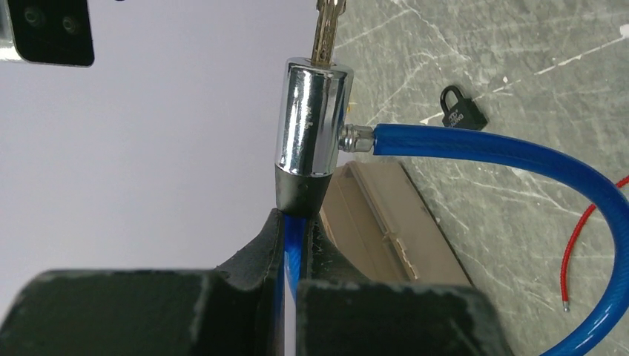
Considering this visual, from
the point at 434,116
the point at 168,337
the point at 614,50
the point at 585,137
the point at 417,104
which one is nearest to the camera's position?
the point at 168,337

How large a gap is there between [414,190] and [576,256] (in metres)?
0.278

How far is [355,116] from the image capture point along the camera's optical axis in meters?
0.798

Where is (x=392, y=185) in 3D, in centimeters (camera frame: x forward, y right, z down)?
(59.5, 14.5, 1.1)

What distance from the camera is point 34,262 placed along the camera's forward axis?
595mm

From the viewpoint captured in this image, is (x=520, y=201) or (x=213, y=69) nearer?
(x=520, y=201)

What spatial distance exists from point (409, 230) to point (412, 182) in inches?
4.77

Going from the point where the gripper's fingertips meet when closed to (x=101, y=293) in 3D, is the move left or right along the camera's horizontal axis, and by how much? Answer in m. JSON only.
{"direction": "left", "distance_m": 0.016}

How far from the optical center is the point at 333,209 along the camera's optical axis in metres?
0.556

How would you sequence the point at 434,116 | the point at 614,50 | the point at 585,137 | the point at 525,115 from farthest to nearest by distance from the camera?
the point at 434,116, the point at 525,115, the point at 585,137, the point at 614,50

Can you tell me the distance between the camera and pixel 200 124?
0.714m

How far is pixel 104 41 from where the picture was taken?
2.163 feet

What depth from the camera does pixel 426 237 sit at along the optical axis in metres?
0.541

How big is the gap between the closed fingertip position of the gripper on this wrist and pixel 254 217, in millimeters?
608

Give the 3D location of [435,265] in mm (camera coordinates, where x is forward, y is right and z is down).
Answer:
(508, 193, 136)

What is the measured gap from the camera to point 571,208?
0.362 m

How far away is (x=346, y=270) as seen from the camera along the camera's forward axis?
8.2 centimetres

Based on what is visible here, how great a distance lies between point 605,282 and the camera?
341mm

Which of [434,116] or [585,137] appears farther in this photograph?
[434,116]

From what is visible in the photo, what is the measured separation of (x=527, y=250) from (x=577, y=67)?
0.752ft

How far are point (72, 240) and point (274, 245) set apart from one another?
0.698 meters

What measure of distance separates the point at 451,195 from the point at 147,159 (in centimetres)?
59.9

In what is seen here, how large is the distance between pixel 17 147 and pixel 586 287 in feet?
3.008

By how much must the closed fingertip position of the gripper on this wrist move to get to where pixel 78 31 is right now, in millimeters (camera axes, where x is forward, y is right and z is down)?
(26, -124, -100)

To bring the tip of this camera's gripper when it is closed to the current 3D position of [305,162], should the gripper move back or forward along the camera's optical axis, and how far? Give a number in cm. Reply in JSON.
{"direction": "back", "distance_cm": 3.2}

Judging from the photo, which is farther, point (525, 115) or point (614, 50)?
point (525, 115)

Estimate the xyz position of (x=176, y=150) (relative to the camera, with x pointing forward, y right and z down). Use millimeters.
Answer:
(692, -297, -63)
